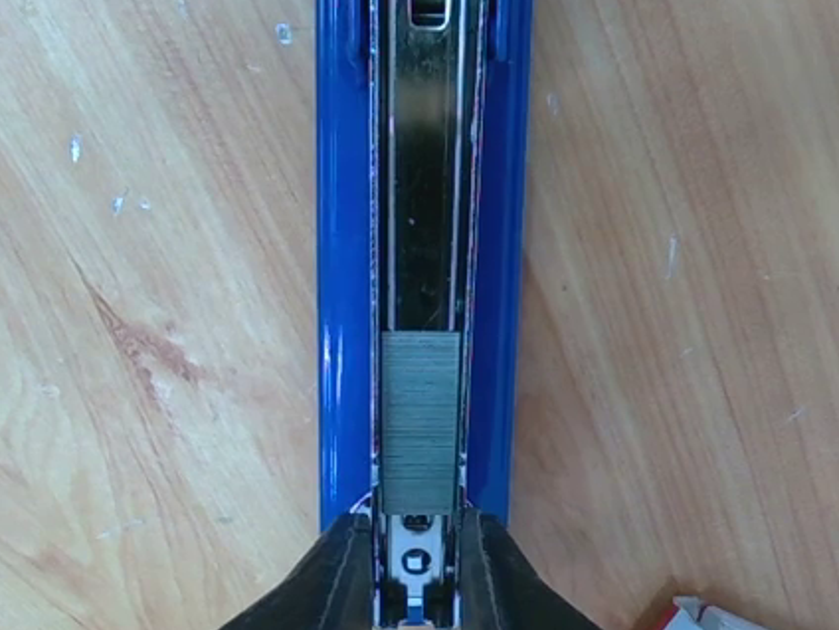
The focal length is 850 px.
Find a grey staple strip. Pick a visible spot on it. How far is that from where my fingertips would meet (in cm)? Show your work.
Where the fingertips would meet: at (376, 534), depth: about 14.9 cm
Grey staple strip: at (416, 351), depth: about 12.8 cm
Ahead = object depth - fingertip depth = 12.8 - 14.9 = -2.1 cm
Right of the fingertips: about 0.7 cm
Down from the fingertips: about -3.0 cm
Distance = sqrt(ahead^2 + right^2 + down^2) = sqrt((-2.1)^2 + 0.7^2 + (-3.0)^2) = 3.7 cm
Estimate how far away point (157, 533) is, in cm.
17.3
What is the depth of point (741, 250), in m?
0.15
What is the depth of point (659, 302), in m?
0.15
